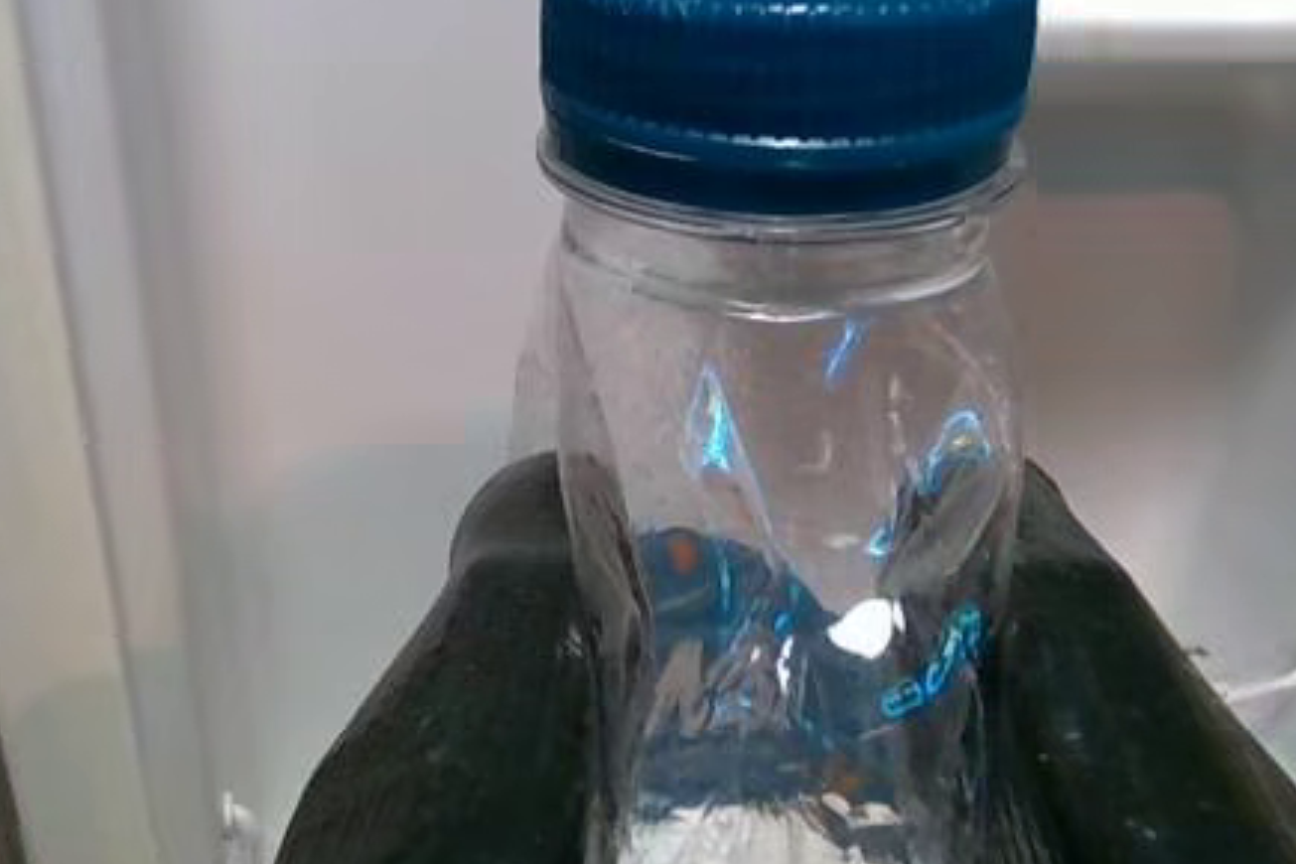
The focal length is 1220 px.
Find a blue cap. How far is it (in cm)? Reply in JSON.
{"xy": [791, 52], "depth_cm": 6.1}
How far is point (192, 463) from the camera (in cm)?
26.4
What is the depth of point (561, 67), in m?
0.068
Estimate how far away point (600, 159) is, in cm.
6.7
